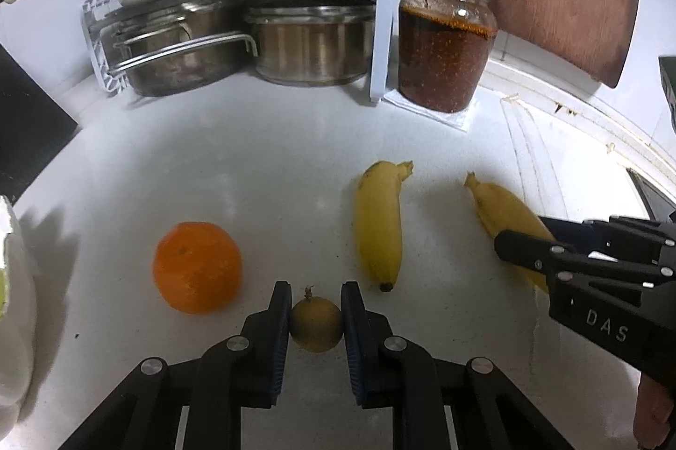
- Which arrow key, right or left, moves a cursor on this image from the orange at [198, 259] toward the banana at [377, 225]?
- right
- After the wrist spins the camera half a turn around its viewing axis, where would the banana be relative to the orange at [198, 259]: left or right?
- left
